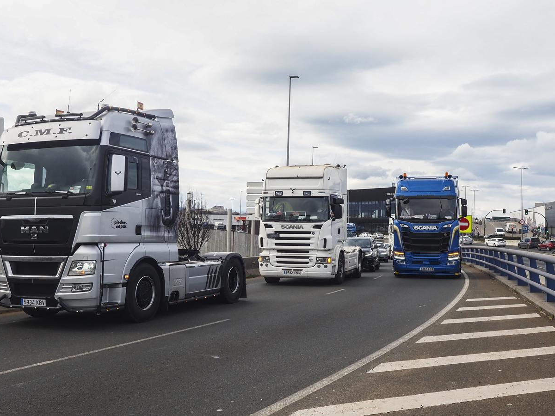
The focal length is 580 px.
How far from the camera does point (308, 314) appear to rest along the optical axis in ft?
38.7

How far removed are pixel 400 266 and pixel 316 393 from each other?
16597 mm

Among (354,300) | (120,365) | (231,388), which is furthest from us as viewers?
(354,300)

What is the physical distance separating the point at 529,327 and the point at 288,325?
4.15 m

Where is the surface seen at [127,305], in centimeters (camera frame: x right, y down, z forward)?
(-259, 168, 1010)

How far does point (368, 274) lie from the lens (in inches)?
1007

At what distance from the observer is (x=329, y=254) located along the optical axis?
18.4m

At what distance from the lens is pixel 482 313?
1165 centimetres

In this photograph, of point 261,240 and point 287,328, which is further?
point 261,240

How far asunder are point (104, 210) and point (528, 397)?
23.1 feet

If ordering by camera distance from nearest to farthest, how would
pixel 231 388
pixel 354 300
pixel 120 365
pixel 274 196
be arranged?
pixel 231 388 → pixel 120 365 → pixel 354 300 → pixel 274 196

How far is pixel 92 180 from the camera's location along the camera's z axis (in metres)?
9.70

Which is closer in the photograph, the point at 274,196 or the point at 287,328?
the point at 287,328

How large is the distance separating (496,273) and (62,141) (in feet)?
59.2

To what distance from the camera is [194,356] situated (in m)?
7.68

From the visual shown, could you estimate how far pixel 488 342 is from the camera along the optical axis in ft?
27.6

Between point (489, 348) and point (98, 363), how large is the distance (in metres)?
5.25

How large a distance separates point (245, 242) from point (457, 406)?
32.3 meters

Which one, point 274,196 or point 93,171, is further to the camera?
point 274,196

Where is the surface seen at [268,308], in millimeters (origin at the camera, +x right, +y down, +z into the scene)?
(-187, 2256, 12990)

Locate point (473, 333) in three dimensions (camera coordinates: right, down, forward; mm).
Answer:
(3205, 2051, 9237)

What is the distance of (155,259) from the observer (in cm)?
1093

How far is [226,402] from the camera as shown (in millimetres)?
5558
